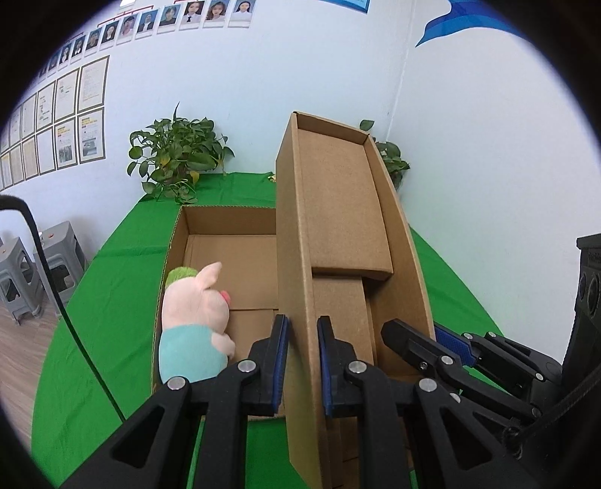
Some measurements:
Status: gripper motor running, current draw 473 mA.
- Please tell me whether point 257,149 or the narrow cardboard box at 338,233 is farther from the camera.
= point 257,149
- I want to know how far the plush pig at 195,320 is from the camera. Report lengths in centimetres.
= 25.5
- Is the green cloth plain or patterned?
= The green cloth looks plain, with no printed pattern.
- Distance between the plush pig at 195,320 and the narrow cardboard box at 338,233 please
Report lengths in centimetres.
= 20.3
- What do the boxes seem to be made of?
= Brown cardboard
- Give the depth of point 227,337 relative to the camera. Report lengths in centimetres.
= 27.6
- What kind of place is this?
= It looks like an indoor room with white walls, with framed papers and portrait photos hung up.
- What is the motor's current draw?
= The gripper motor is drawing 473 mA.
